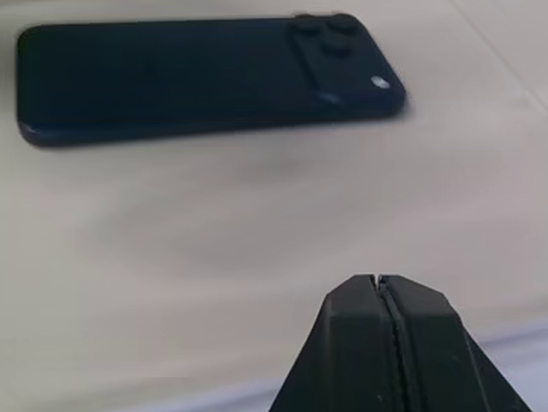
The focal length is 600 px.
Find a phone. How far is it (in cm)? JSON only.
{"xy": [74, 96], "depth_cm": 23.3}
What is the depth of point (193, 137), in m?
0.247
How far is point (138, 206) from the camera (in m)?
0.218
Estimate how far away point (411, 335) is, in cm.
7.3
